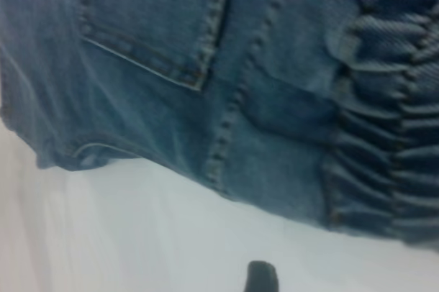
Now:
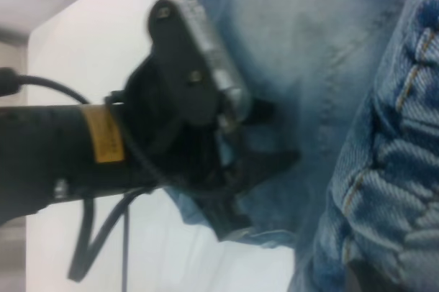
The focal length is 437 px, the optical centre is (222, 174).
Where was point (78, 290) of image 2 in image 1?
out of view
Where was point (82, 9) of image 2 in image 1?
out of view
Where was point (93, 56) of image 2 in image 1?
out of view
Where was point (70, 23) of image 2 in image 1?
out of view
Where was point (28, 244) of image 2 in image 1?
out of view
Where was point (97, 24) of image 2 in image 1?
out of view
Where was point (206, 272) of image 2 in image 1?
out of view
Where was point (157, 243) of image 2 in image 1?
out of view
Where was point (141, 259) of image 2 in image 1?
out of view
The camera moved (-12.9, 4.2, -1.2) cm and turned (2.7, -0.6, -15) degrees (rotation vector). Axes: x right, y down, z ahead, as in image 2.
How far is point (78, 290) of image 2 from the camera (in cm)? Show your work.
In image 1: out of view, so can't triangulate
Depth: about 70.8 cm
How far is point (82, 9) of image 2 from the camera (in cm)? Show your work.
In image 1: out of view, so can't triangulate
Depth: about 72.5 cm
